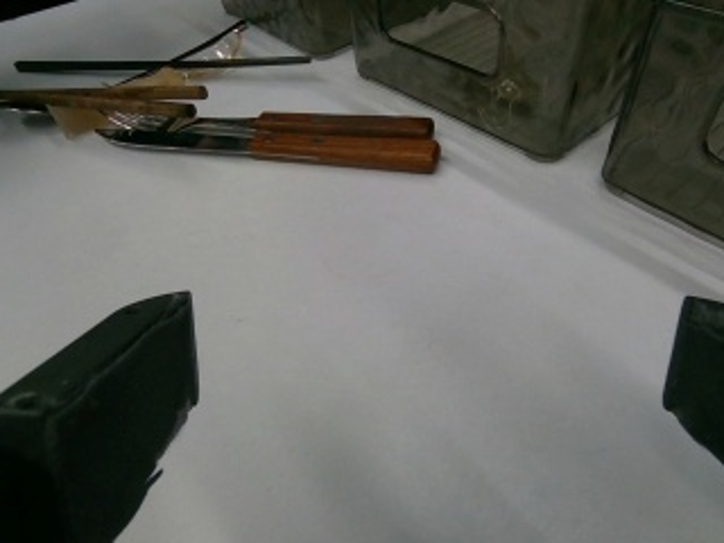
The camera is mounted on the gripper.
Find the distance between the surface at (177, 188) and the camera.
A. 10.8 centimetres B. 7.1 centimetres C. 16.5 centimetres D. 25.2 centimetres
D

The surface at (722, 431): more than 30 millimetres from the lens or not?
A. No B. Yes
B

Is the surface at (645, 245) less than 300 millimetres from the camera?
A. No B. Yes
B

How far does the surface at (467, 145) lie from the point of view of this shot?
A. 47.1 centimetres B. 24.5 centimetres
B

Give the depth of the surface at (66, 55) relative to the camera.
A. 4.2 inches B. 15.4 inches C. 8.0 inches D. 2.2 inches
B

